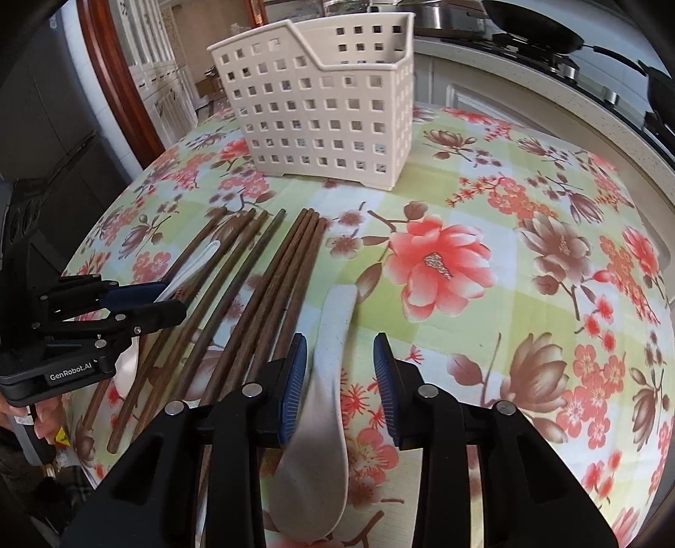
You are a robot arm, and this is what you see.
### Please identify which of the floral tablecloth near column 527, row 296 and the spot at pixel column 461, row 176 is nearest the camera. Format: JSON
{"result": "floral tablecloth near column 527, row 296"}

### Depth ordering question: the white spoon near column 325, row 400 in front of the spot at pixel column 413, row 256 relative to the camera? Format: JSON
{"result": true}

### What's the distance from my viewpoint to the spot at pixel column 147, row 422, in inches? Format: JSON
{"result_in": 4.8}

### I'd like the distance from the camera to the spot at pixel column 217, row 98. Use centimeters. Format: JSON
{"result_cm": 346.7}

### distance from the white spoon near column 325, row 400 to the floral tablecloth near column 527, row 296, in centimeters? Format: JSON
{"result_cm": 14.2}

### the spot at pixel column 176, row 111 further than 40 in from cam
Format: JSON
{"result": true}

